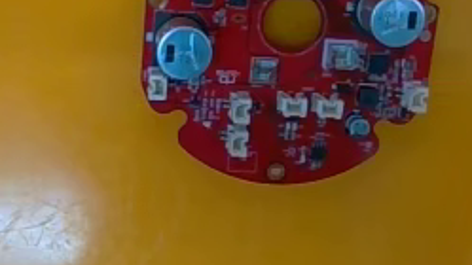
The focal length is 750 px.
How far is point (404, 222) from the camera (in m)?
0.27
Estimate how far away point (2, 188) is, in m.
0.26
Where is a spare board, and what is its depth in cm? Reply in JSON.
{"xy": [287, 40], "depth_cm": 23.5}
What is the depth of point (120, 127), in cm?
25.3
